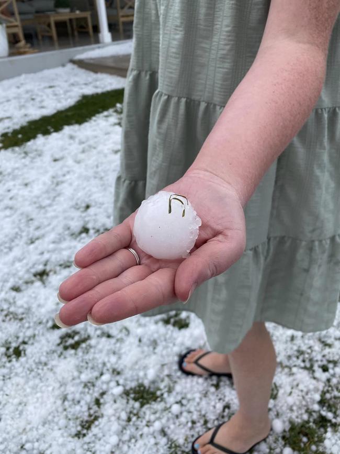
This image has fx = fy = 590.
measured depth of the black flip flop at <200, 365> = 1.39 meters
